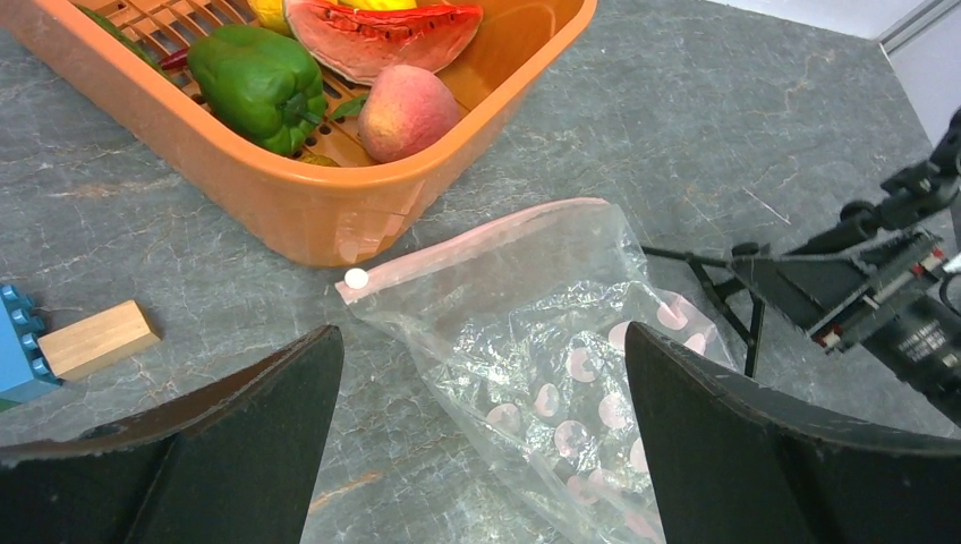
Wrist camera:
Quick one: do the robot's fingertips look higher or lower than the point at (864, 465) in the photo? higher
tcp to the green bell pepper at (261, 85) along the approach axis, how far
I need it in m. 0.205 m
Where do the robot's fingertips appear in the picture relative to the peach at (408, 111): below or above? below
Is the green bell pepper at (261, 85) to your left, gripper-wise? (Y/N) Y
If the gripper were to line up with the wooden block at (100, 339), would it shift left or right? left
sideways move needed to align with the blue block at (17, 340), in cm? left 25.3 cm
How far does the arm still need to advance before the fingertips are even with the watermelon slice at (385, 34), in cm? 29.8 cm
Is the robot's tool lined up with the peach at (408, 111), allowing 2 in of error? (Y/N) N
